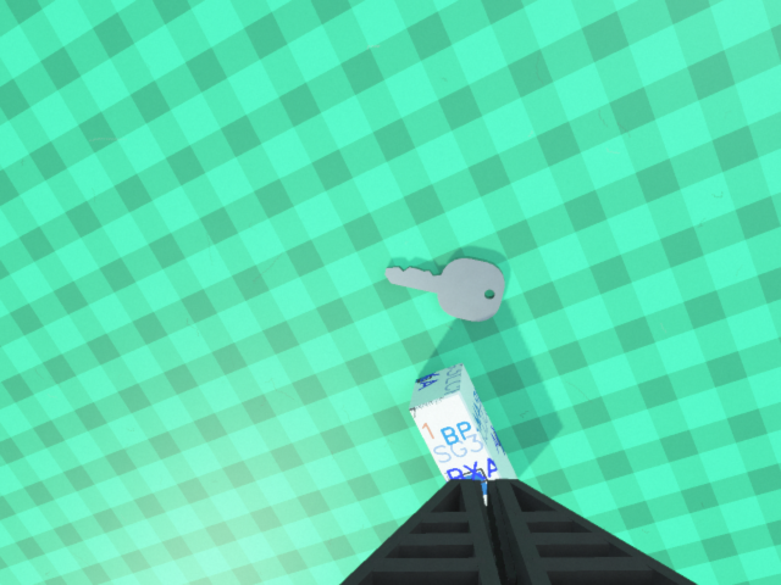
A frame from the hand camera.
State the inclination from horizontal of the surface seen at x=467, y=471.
around 0 degrees
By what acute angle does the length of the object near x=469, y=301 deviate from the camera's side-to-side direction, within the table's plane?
around 10 degrees
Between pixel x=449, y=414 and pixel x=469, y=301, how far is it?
around 4.4 cm
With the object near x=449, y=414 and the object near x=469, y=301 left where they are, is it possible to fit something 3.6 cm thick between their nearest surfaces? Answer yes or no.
no
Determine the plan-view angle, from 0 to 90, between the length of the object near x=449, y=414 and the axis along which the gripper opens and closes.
around 65 degrees
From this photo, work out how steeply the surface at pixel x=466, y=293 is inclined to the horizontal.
around 0 degrees
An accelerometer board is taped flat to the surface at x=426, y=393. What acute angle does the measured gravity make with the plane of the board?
around 0 degrees
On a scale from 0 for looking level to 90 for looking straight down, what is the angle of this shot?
around 69 degrees
